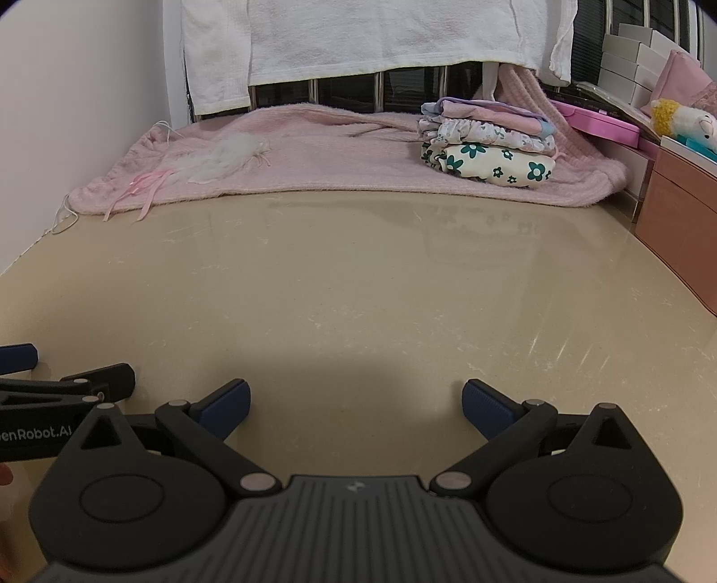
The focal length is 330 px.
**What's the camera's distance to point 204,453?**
Point 204,453 lies at roughly 6.3 cm from the camera.

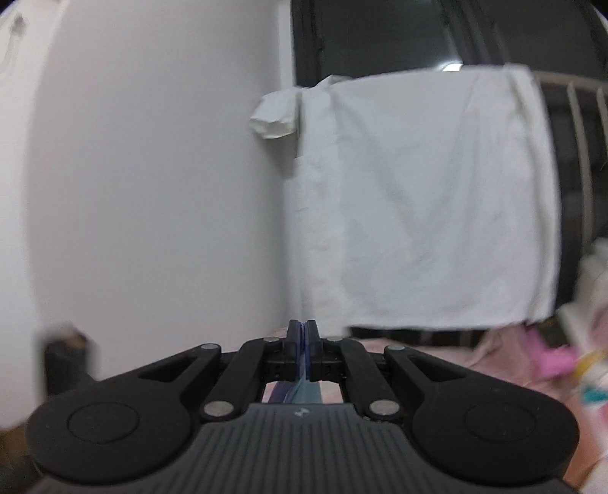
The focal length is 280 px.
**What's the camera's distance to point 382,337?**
Point 382,337 lies at roughly 87.6 cm from the camera.

